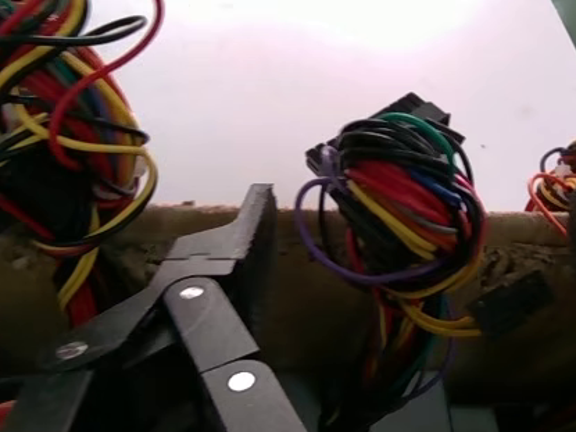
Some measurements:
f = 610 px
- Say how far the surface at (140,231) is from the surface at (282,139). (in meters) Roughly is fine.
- Approximately 0.36 m
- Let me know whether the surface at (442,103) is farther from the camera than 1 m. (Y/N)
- N
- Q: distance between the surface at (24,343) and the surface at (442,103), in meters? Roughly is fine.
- Approximately 0.45 m
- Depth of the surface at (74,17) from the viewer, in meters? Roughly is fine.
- Approximately 0.13 m
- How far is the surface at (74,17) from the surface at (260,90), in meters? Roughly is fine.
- Approximately 0.43 m
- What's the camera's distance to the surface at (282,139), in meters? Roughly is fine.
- Approximately 0.52 m
